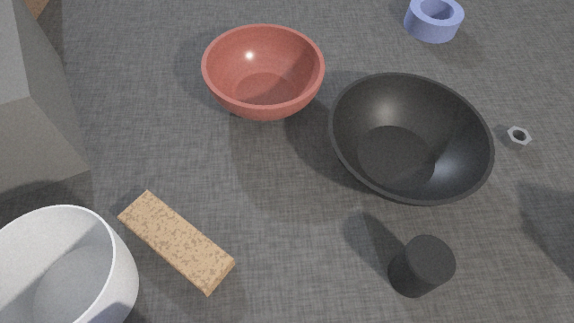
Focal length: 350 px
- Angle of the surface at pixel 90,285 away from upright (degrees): 90
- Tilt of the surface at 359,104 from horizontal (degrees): 56
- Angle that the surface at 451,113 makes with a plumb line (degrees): 28
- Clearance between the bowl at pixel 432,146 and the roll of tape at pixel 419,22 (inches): 3.6
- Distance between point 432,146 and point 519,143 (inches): 2.6
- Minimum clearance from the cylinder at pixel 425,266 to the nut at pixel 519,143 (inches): 4.8
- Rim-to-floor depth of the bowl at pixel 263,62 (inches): 1.2
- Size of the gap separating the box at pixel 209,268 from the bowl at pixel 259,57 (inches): 3.0
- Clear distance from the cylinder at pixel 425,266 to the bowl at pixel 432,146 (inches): 0.7
